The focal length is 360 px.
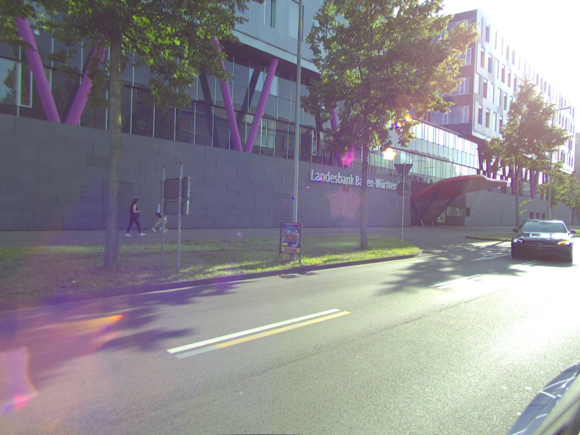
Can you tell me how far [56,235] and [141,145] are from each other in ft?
21.5

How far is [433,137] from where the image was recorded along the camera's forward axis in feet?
143

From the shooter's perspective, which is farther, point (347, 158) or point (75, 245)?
point (347, 158)

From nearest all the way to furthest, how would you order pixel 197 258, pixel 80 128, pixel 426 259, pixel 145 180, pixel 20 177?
pixel 197 258
pixel 426 259
pixel 20 177
pixel 80 128
pixel 145 180

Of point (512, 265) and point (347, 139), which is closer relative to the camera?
point (512, 265)

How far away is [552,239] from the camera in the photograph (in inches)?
532

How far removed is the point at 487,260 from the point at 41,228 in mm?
18417

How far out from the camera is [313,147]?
110 feet

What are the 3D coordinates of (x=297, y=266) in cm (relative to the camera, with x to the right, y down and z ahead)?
(17, 125, 954)

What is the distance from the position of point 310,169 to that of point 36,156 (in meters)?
18.0

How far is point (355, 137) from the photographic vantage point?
14.1 meters

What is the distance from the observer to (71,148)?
16431 millimetres

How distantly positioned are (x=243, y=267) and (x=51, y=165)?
12455 mm

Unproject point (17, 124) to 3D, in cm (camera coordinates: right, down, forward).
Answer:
(-1199, -394, 1494)

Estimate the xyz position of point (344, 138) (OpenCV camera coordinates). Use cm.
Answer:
(210, -295, 1417)

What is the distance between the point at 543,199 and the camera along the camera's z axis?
238 feet

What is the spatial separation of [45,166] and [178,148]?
268 inches

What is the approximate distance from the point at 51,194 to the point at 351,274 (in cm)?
1449

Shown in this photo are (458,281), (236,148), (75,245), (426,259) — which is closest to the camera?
(458,281)

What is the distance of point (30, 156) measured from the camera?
50.1 ft

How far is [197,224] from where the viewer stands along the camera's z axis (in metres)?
21.3

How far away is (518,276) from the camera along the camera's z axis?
9747 millimetres

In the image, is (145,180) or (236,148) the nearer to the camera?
(145,180)
